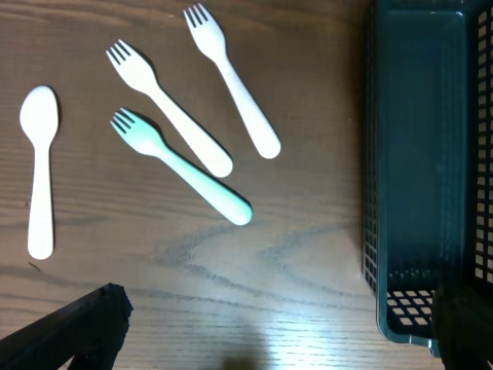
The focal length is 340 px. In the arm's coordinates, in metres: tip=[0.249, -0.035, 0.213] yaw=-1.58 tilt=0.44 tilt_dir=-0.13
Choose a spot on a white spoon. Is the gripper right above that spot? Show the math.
White spoon: at (38, 117)
Spot straight below the gripper: (263, 216)
Gap right in the picture ≈ -0.208 m
Gap up in the picture ≈ 0.090 m
Picture right, in the arm's axes = (cos(yaw), sin(yaw)) = (cos(-1.58), sin(-1.58)) = (-0.009, -1.000)
Picture up, in the arm's axes = (-sin(yaw), cos(yaw)) = (1.000, -0.009)
Move = gap right * picture right + gap up * picture up = -0.208 * (-0.009, -1.000) + 0.090 * (1.000, -0.009) = (0.092, 0.207) m
Target = tip + move = (0.249, -0.035) + (0.092, 0.207) = (0.341, 0.172) m
Distance to move = sqrt(0.092^2 + 0.207^2) = 0.227 m
Lined up (within 0.02 m)? 0.227 >= 0.02, so no
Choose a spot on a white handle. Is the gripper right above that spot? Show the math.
White handle: at (214, 157)
Spot straight below the gripper: (263, 216)
Gap right in the picture ≈ -0.046 m
Gap up in the picture ≈ 0.055 m
Picture right, in the arm's axes = (cos(yaw), sin(yaw)) = (cos(-1.58), sin(-1.58)) = (-0.009, -1.000)
Picture up, in the arm's axes = (-sin(yaw), cos(yaw)) = (1.000, -0.009)
Move = gap right * picture right + gap up * picture up = -0.046 * (-0.009, -1.000) + 0.055 * (1.000, -0.009) = (0.055, 0.046) m
Target = tip + move = (0.249, -0.035) + (0.055, 0.046) = (0.304, 0.011) m
Distance to move = sqrt(0.055^2 + 0.046^2) = 0.072 m
Lined up (within 0.02 m)? 0.072 >= 0.02, so no
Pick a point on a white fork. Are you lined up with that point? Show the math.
White fork: at (134, 68)
Spot straight below the gripper: (263, 216)
Gap right in the picture ≈ -0.119 m
Gap up in the picture ≈ 0.136 m
Picture right, in the arm's axes = (cos(yaw), sin(yaw)) = (cos(-1.58), sin(-1.58)) = (-0.009, -1.000)
Picture up, in the arm's axes = (-sin(yaw), cos(yaw)) = (1.000, -0.009)
Move = gap right * picture right + gap up * picture up = -0.119 * (-0.009, -1.000) + 0.136 * (1.000, -0.009) = (0.137, 0.118) m
Target = tip + move = (0.249, -0.035) + (0.137, 0.118) = (0.386, 0.083) m
Distance to move = sqrt(0.137^2 + 0.118^2) = 0.181 m
Lined up (within 0.02 m)? 0.181 >= 0.02, so no
